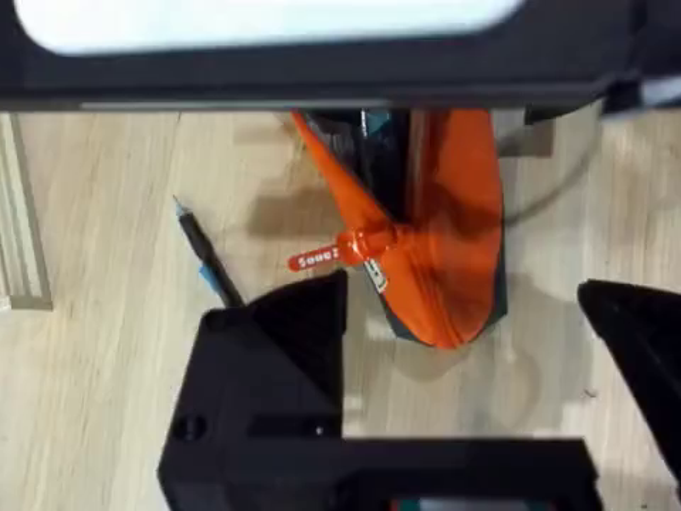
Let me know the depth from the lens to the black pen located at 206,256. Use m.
0.37m.
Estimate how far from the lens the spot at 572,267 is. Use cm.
35cm.
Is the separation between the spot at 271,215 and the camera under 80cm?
Yes.
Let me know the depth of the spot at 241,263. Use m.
0.37m.
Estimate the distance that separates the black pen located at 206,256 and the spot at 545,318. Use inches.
9in.
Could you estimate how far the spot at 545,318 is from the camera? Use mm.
345mm.
